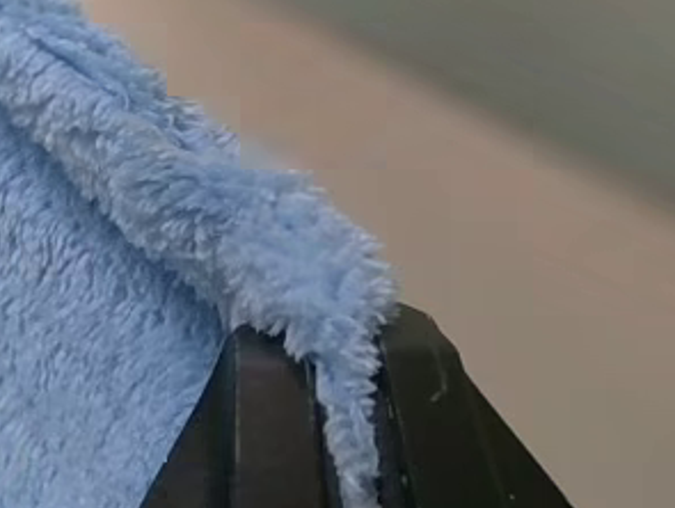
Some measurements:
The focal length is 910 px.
distance from camera to point (227, 303):
8.5 cm
estimated depth of point (149, 110):
9.6 cm
distance camera to point (266, 259):
8.6 cm
depth to point (170, 202):
9.1 cm
depth to point (481, 447):
7.2 cm
point (255, 369) depth estimate:
7.4 cm
direct distance point (255, 369)–point (481, 447):
1.9 cm
estimated depth of point (387, 374):
7.6 cm
